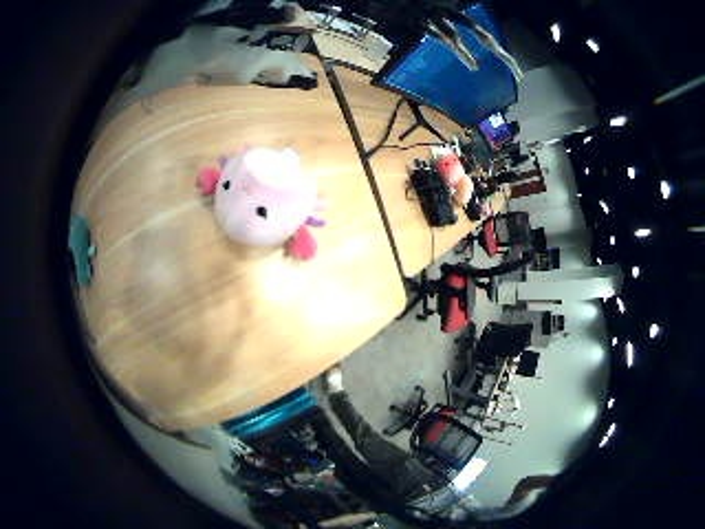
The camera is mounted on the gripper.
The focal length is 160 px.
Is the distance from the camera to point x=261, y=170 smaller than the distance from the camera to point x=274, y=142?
Yes

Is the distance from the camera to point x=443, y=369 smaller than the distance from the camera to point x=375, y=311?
No

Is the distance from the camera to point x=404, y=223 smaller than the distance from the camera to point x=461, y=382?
Yes

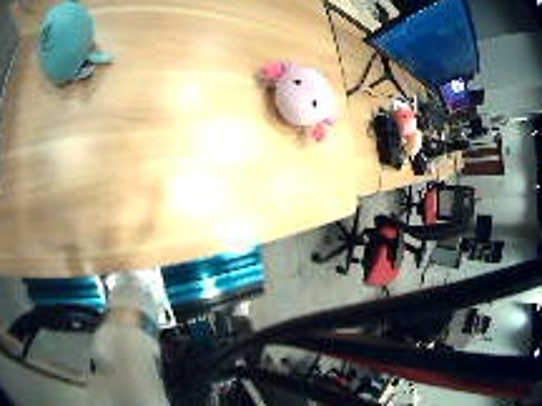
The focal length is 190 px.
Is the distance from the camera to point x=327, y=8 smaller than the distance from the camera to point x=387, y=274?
Yes

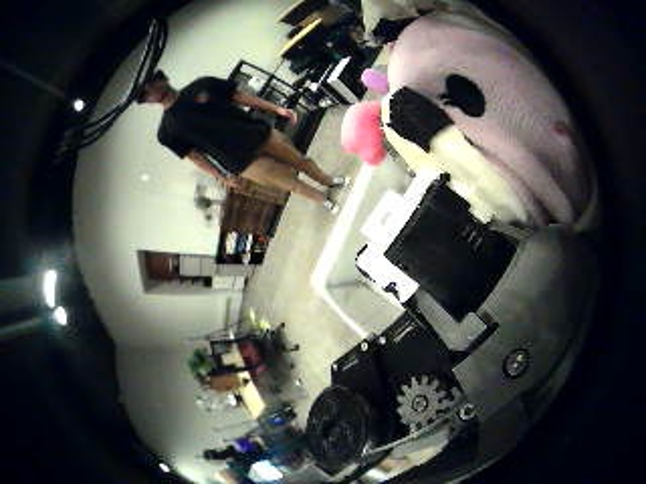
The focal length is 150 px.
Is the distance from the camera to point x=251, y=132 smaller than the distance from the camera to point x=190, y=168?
Yes

